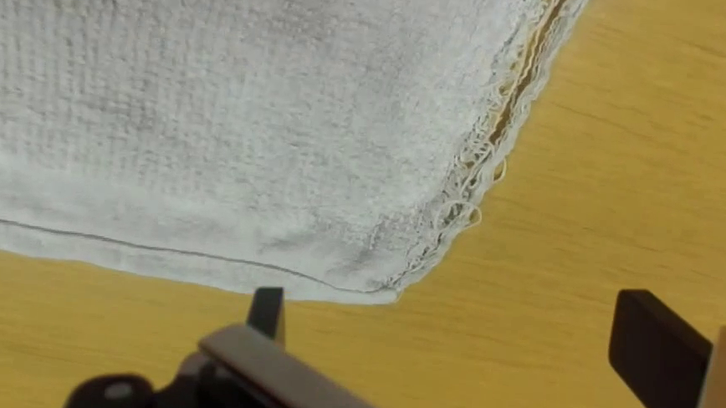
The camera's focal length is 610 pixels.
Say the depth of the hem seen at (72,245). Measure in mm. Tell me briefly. Relative to the camera, the hem seen at (72,245) sits at a depth of 262 mm.
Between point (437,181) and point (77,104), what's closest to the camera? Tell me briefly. Looking at point (437,181) and point (77,104), the camera sits closer to point (77,104).
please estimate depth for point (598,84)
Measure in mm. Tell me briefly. Measured from the camera, point (598,84) is 251 mm away.
